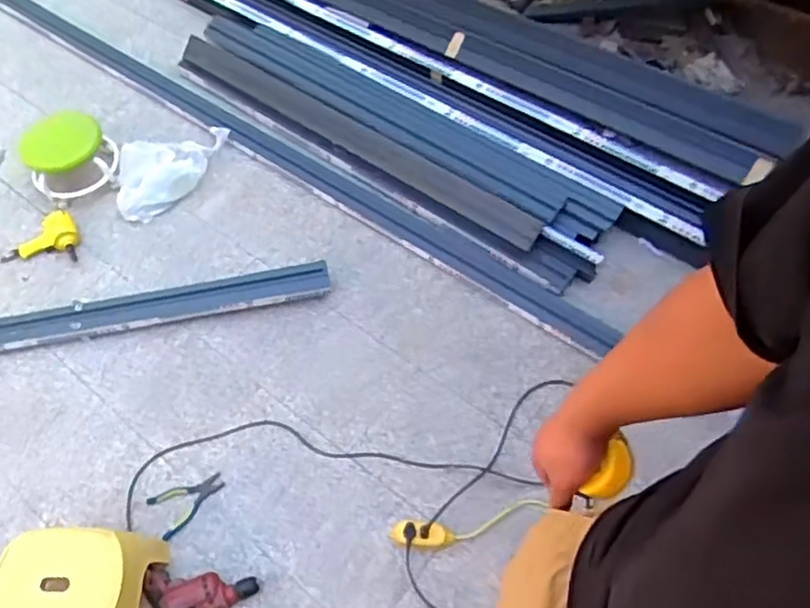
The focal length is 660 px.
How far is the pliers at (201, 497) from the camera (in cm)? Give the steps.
Edge pixels: (148, 504), (220, 473)
Physical size across the line of sight ≈ 18.8 cm
Size in the image = sqrt((220 - 148)^2 + (504 - 473)^2) = 78 px
Distance = focal length * physical size / size in the image = 660 * 18.8 / 78 = 159.1 cm
